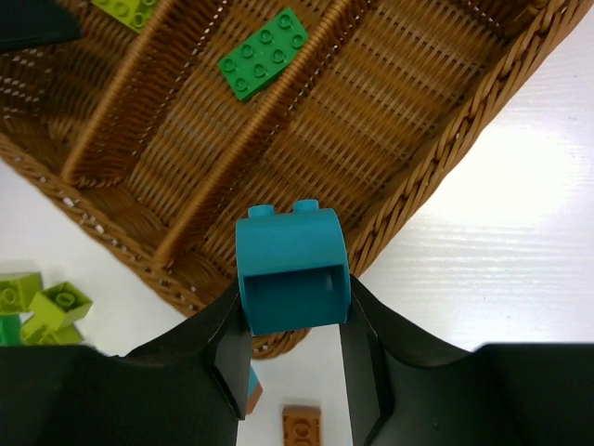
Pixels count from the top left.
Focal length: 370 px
Weighing the point at [477, 172] against the point at [287, 224] for camera distance, the nearer is the point at [287, 224].
The distance between the camera and the point at [421, 42] comes out to 24 centimeters.
In this image, the depth of the point at [150, 197] is roughly 29 centimeters.
The estimated depth of the point at [72, 21] from the camera is 19 centimeters.
The depth of the point at [34, 42] is 18 centimeters.
Going straight from the point at [477, 172] to the point at [284, 293] covers 20 centimeters.
